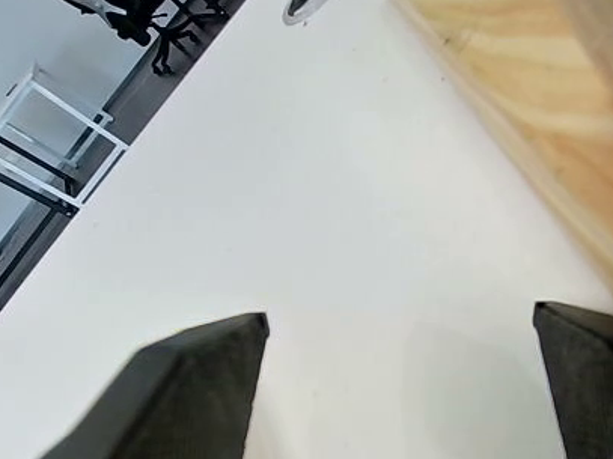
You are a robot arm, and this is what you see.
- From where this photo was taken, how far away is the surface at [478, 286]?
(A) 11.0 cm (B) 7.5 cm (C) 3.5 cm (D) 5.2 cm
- A
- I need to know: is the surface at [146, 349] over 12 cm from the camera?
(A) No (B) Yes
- A
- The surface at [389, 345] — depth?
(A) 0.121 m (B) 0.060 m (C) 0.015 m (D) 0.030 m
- A
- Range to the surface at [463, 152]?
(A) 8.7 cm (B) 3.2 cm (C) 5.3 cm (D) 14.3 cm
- D
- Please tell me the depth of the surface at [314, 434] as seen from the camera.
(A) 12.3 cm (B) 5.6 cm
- A
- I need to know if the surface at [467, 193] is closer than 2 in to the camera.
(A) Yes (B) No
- B
